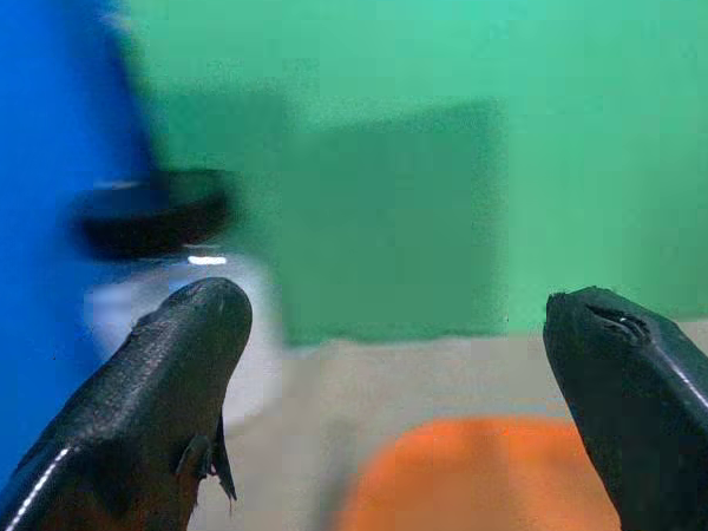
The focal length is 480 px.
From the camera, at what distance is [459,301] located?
372mm

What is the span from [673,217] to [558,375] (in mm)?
307

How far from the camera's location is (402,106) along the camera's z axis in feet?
1.021

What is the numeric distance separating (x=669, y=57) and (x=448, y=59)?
0.439 feet

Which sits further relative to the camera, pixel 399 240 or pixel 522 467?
pixel 399 240

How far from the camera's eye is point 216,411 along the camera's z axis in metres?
0.085

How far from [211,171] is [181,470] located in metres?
0.269

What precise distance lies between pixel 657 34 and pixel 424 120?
0.480 ft

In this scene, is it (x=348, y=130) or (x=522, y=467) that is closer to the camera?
(x=522, y=467)

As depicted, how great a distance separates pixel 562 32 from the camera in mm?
286

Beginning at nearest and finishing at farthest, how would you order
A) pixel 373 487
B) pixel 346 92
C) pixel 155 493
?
pixel 155 493 → pixel 373 487 → pixel 346 92

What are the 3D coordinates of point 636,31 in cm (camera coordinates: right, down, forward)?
(16.9, -14.0, 28.4)

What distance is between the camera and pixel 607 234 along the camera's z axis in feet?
1.123

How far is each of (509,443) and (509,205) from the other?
15.9cm

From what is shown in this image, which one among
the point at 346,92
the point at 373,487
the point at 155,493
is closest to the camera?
the point at 155,493

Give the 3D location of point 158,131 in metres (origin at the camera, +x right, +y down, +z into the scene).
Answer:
(-0.133, -0.091, 0.329)

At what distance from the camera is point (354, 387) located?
34.5 centimetres

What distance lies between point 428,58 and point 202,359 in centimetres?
27.2

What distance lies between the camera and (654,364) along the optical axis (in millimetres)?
67

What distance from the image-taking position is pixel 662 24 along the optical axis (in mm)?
281

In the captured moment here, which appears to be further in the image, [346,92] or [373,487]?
[346,92]

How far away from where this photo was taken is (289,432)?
1.023ft

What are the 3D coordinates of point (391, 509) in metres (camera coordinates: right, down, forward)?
(0.019, 0.124, 0.243)
